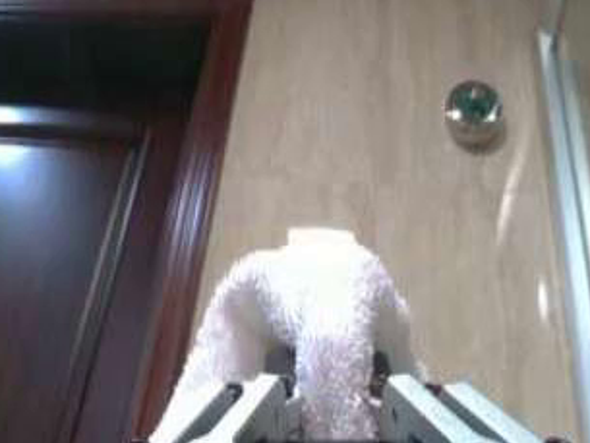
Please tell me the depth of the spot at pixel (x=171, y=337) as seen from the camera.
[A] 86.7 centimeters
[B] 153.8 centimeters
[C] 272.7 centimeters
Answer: [A] 86.7 centimeters
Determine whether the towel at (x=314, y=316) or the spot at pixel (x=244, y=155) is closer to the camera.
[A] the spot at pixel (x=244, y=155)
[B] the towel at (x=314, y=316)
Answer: [B] the towel at (x=314, y=316)
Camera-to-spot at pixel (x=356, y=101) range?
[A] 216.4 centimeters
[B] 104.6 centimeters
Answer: [B] 104.6 centimeters
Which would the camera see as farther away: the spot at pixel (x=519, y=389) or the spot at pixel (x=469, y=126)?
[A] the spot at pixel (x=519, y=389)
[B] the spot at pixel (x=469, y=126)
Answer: [B] the spot at pixel (x=469, y=126)
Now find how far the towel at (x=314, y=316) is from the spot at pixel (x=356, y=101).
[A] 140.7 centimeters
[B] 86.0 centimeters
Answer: [B] 86.0 centimeters
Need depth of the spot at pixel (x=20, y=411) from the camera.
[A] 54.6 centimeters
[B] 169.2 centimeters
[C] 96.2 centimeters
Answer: [C] 96.2 centimeters
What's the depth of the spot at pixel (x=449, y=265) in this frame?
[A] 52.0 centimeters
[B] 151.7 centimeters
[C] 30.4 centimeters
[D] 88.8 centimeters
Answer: [D] 88.8 centimeters
